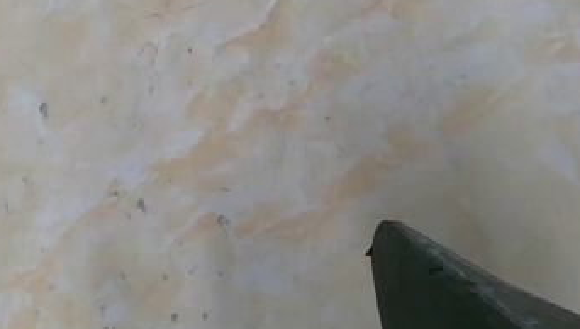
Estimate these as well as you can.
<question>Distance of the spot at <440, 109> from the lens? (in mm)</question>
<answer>206 mm</answer>
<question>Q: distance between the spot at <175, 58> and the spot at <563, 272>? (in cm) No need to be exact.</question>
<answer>13 cm</answer>
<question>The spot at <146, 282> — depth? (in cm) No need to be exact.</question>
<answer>23 cm</answer>
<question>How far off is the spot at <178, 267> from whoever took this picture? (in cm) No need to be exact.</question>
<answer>22 cm</answer>
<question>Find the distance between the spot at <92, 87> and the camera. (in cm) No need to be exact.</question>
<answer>25 cm</answer>
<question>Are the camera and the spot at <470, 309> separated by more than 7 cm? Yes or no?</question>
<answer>Yes</answer>
